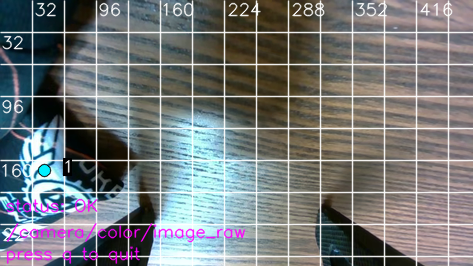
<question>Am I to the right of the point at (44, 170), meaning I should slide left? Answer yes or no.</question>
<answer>Yes</answer>
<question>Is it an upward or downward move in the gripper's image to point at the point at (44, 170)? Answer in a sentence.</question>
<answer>It's up.</answer>
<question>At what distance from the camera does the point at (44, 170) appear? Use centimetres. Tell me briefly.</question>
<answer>6.5 cm, roughly.</answer>
